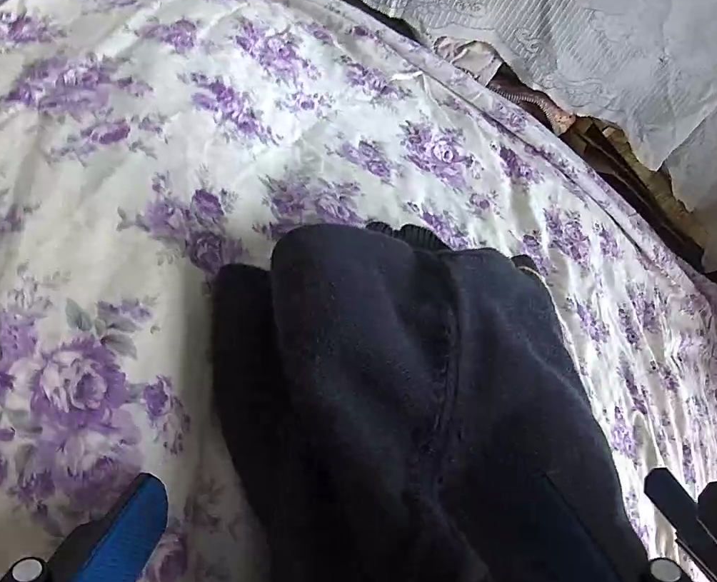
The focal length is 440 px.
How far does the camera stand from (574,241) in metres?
0.390

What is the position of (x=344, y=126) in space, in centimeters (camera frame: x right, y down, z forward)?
(-0.9, -11.9, 30.3)

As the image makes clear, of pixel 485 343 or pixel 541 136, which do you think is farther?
pixel 541 136

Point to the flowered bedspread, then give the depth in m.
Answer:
(30, 208), 0.121 m

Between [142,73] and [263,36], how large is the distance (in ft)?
0.425

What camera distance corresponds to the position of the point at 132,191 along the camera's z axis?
0.490ft

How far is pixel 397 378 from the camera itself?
13.4cm

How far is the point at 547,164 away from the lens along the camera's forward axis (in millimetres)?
434

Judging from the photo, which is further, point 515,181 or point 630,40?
point 630,40

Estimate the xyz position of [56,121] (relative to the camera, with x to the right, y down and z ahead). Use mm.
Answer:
(-128, -79, 148)

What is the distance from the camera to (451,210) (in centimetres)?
31.4

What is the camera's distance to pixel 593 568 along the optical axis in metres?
0.063

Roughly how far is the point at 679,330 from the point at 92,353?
25.73 inches

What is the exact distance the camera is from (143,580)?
0.083 metres

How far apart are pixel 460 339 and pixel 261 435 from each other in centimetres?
7.9

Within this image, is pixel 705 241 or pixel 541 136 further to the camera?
pixel 705 241

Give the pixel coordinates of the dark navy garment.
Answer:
(423, 458)

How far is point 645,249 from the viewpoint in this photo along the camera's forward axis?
1.606 feet

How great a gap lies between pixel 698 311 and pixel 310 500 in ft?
2.369
